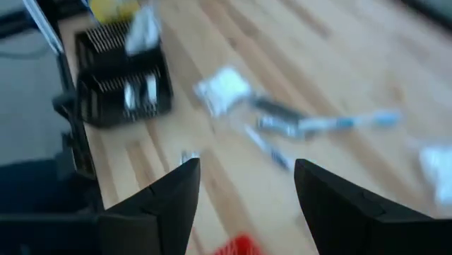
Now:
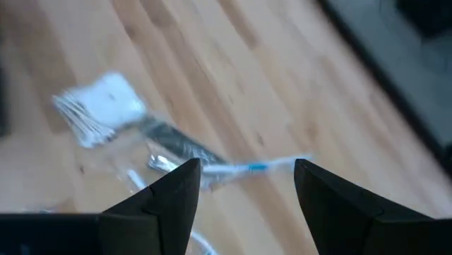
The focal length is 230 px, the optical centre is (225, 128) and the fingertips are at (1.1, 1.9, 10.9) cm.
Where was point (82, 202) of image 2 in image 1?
[217, 149]
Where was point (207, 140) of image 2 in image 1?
[298, 106]
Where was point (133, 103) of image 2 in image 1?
[241, 85]
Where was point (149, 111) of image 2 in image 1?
[252, 89]
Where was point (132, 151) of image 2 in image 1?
[245, 116]
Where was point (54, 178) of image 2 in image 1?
[198, 135]
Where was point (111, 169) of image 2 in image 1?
[233, 128]
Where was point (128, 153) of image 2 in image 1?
[243, 117]
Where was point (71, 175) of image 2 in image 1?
[207, 133]
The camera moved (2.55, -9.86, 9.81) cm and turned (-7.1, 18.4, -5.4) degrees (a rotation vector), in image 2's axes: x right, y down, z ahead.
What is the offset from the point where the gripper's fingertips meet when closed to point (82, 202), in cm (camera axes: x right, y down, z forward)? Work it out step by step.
In image 1: (217, 149)
Lens distortion: small
Without the rotation = (217, 149) rotated by (7.1, -18.4, 5.4) degrees = (139, 116)
Parallax in y = 116 − 202 = -86 px
Pixels from centre = 116 − 128 = -12 px
Depth = (focal length × move down − pixels from centre × move ahead) ÷ parallax = (230 × (-9.86) − (-12) × 9.81) ÷ (-86) = (-2267.8 − (-117.72)) ÷ (-86) = -2150.08 ÷ (-86) = 25.0 cm
Right of the camera ≈ -15.7 cm
Down from the camera ≈ 8.1 cm
Offset = (right, down, depth) − fingertips = (-15.7, 8.1, 25.0) − (1.1, 1.9, 10.9) = (-16.8, 6.2, 14.1) cm
Between the fingers? no
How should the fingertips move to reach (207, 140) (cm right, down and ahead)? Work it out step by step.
In image 1: (298, 106)
Lens distortion: small
Without the rotation = (298, 106) rotated by (7.1, -18.4, 5.4) degrees = (225, 82)
Parallax in y = 82 − 140 = -58 px
Pixels from centre = 82 − 128 = -46 px
Depth = (focal length × move down − pixels from centre × move ahead) ÷ parallax = (230 × (-9.86) − (-46) × 9.81) ÷ (-58) = (-2267.8 − (-451.26)) ÷ (-58) = -1816.54 ÷ (-58) = 31.3 cm
Right of the camera = (x − centre x) × depth ÷ focal length = (207 − 225) × 31.3 ÷ 230 = -2.4 cm
Down from the camera = (y − centre y) × depth ÷ focal length = (140 − 128) × 31.3 ÷ 230 = 1.6 cm
Offset = (right, down, depth) − fingertips = (-2.4, 1.6, 31.3) − (1.1, 1.9, 10.9) = (-3.5, -0.3, 20.4) cm
Between the fingers? no
